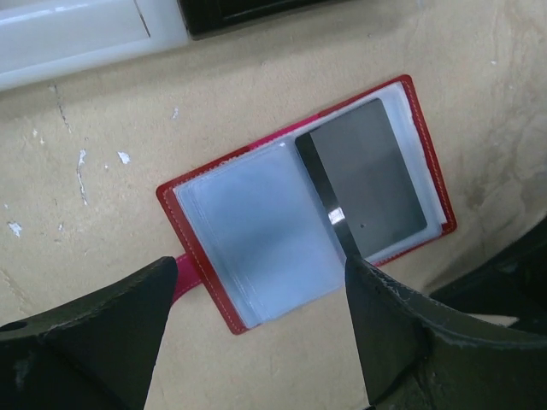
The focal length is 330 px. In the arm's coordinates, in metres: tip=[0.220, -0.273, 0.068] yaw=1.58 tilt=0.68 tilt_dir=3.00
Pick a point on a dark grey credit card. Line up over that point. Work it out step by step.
Dark grey credit card: at (352, 157)
Going straight down, the gripper lands at: (253, 238)
Gap right in the picture ≈ 0.057 m
Gap up in the picture ≈ 0.046 m
Picture right, in the arm's axes = (cos(yaw), sin(yaw)) = (cos(1.58), sin(1.58)) = (-0.009, 1.000)
Picture up, in the arm's axes = (-sin(yaw), cos(yaw)) = (-1.000, -0.009)
Move = gap right * picture right + gap up * picture up = 0.057 * (-0.009, 1.000) + 0.046 * (-1.000, -0.009) = (-0.047, 0.057) m
Target = tip + move = (0.220, -0.273) + (-0.047, 0.057) = (0.173, -0.216) m
Distance to move = sqrt((-0.047)^2 + 0.057^2) = 0.074 m
Lined up already (within 0.02 m)? 0.074 >= 0.02, so no
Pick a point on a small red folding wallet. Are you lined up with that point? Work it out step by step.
Small red folding wallet: at (268, 219)
Going straight down, the gripper lands at: (253, 238)
Gap right in the picture ≈ 0.009 m
Gap up in the picture ≈ 0.011 m
Picture right, in the arm's axes = (cos(yaw), sin(yaw)) = (cos(1.58), sin(1.58)) = (-0.009, 1.000)
Picture up, in the arm's axes = (-sin(yaw), cos(yaw)) = (-1.000, -0.009)
Move = gap right * picture right + gap up * picture up = 0.009 * (-0.009, 1.000) + 0.011 * (-1.000, -0.009) = (-0.011, 0.009) m
Target = tip + move = (0.220, -0.273) + (-0.011, 0.009) = (0.209, -0.264) m
Distance to move = sqrt((-0.011)^2 + 0.009^2) = 0.014 m
Lined up (within 0.02 m)? 0.014 < 0.02, so yes
